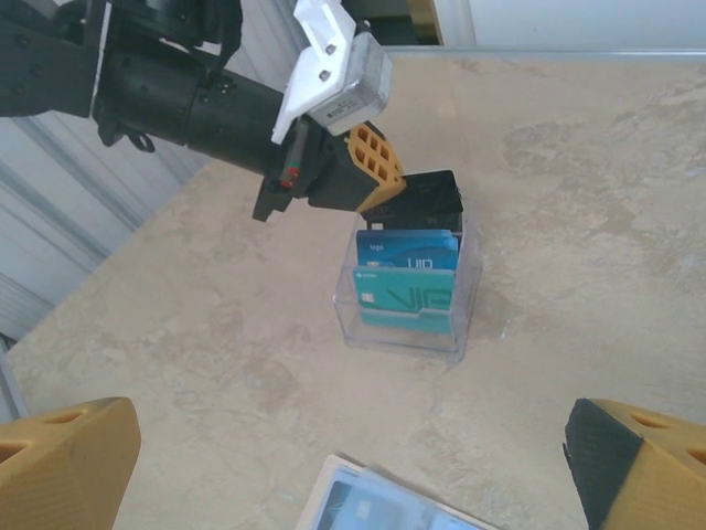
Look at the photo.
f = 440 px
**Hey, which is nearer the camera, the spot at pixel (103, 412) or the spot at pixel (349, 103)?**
The spot at pixel (103, 412)

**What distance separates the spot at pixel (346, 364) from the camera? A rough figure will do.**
Roughly 38 centimeters

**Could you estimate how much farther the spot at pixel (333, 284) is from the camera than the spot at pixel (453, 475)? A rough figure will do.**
Roughly 15 centimeters

